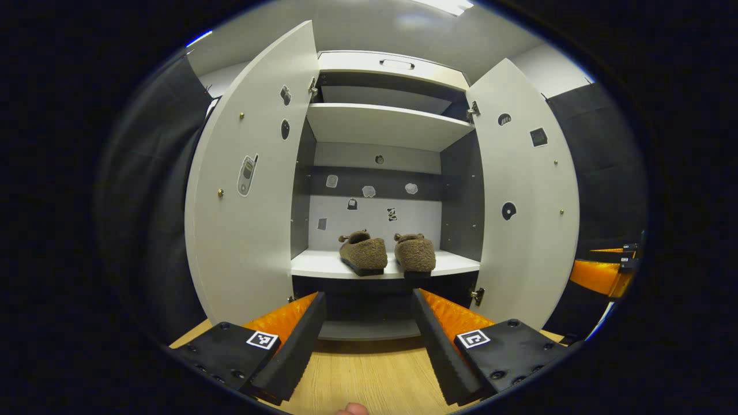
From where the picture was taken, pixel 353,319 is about 512mm away.
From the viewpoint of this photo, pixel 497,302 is 323mm away.
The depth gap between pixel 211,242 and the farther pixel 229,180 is 27mm.
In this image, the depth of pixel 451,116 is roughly 559mm.
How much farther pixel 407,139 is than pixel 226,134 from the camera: 498mm.
